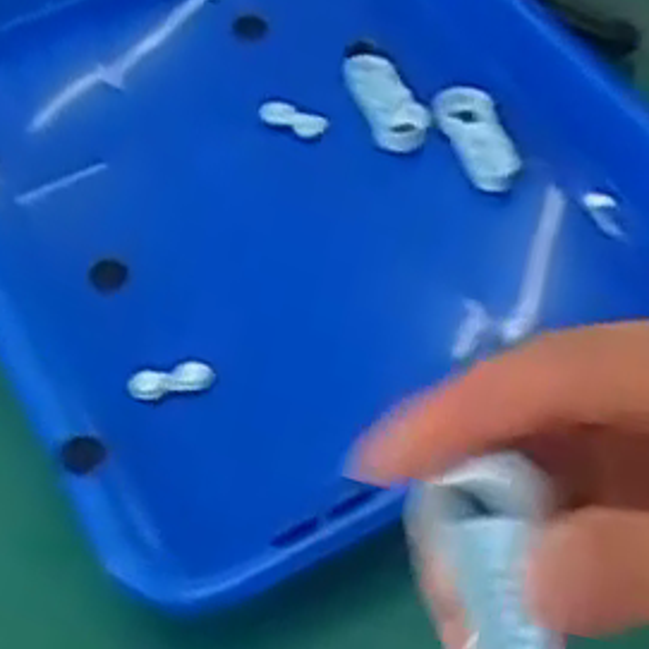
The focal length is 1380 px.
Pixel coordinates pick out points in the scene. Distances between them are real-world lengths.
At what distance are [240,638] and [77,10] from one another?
293 millimetres

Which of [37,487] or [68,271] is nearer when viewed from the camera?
[37,487]

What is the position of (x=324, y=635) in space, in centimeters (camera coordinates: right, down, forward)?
(0.0, 9.7, 42.7)

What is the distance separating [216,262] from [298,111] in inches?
3.09

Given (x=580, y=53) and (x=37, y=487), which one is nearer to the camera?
(x=37, y=487)

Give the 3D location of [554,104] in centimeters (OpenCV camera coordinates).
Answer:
(8.5, -8.1, 51.5)

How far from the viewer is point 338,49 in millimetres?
566

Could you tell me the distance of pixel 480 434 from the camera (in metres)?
0.247

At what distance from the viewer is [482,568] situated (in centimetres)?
25.6

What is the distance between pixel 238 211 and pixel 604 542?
290 millimetres

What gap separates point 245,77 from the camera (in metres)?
0.554

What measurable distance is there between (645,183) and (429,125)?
0.089 meters

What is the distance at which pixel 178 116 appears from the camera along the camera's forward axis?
535 millimetres

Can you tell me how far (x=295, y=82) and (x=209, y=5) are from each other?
6.3 cm

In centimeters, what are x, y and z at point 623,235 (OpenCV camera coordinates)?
(10.7, -3.2, 49.8)

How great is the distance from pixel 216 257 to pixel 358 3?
0.503 ft

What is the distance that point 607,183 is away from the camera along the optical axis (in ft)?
1.638

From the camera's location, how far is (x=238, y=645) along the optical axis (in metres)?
0.433

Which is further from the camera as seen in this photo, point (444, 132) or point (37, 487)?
point (444, 132)

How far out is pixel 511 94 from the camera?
0.527m

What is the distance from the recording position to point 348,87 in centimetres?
54.5
